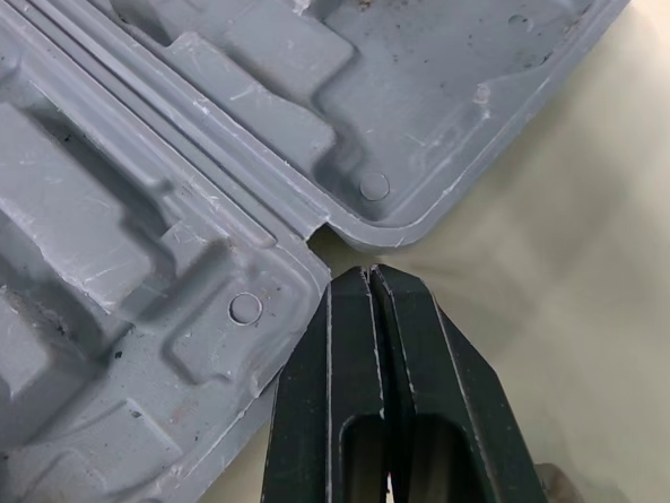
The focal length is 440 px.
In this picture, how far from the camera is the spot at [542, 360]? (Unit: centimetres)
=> About 10.7 cm
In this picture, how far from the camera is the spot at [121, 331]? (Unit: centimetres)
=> About 10.7 cm
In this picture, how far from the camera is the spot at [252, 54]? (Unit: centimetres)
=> About 12.2 cm
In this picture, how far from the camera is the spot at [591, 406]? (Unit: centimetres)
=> About 10.4 cm
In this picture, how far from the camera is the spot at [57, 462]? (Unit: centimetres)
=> About 9.9 cm
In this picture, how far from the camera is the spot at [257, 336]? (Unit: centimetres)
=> About 10.0 cm
